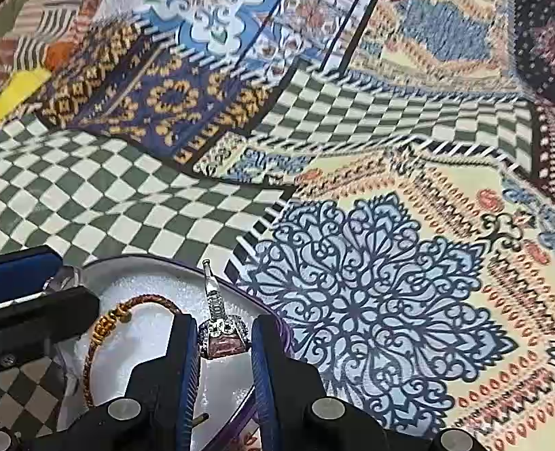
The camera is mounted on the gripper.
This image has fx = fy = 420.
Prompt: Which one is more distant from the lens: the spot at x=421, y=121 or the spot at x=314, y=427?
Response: the spot at x=421, y=121

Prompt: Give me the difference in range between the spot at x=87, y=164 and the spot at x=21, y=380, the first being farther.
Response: 78 millimetres

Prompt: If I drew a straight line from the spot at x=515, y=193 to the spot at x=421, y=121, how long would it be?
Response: 95 millimetres

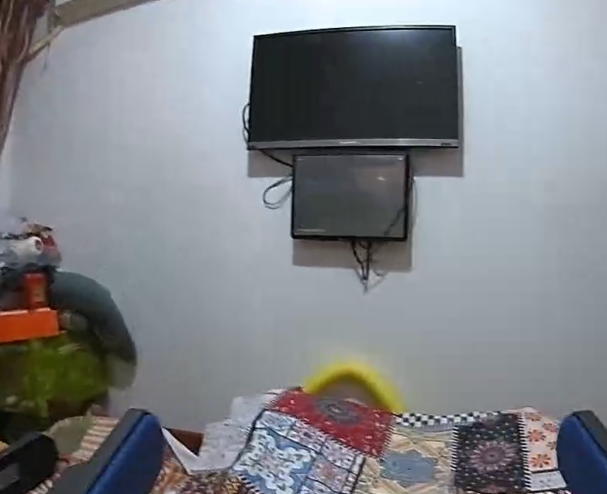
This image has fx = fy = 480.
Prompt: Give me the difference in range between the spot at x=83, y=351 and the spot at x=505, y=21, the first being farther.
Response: 247 millimetres

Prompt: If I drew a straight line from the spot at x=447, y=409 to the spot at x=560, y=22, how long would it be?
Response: 1478 millimetres

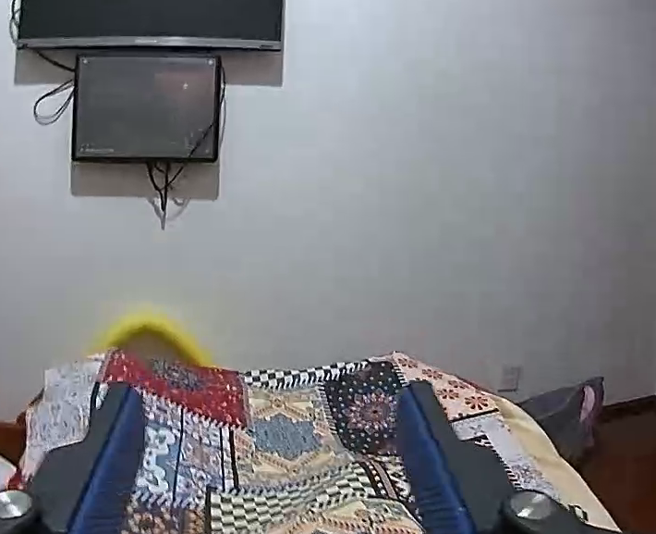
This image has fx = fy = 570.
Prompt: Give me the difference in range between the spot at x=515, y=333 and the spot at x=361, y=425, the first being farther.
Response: 979 millimetres

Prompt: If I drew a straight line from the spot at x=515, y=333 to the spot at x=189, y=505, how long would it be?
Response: 1501 millimetres

